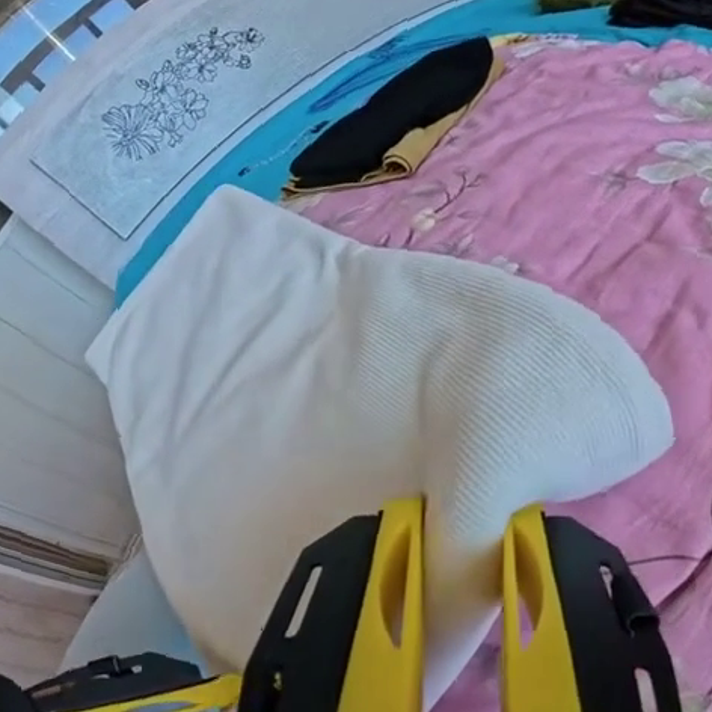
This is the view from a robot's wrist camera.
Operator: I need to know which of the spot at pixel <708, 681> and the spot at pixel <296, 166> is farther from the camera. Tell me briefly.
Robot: The farther one is the spot at pixel <296, 166>.
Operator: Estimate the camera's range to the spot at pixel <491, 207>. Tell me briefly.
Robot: 28.8 centimeters.
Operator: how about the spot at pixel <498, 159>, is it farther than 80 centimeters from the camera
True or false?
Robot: False.
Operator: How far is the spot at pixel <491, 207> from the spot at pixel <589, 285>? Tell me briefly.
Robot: It's about 10.7 centimeters.
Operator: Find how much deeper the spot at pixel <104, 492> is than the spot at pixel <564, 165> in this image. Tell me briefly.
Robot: I'd say 85.4 centimeters.
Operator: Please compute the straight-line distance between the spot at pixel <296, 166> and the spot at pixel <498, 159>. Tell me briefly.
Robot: approx 27.5 centimeters
